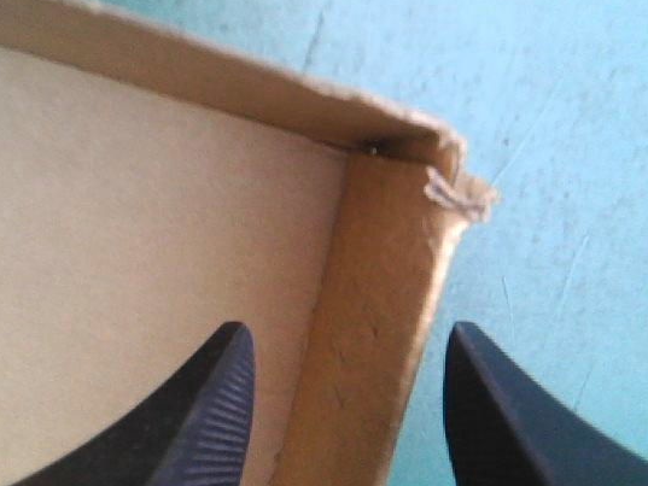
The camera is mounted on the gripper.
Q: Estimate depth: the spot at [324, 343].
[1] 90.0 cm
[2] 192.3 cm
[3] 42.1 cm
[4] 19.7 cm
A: 4
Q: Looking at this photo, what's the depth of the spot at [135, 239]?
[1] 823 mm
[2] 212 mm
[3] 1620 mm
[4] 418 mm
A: 2
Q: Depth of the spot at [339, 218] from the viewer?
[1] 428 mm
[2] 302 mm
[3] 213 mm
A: 3
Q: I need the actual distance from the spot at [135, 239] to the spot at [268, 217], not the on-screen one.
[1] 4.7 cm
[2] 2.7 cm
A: 1
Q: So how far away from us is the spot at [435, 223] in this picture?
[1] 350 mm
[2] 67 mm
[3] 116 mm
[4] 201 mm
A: 3
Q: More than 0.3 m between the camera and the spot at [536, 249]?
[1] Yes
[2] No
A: 2
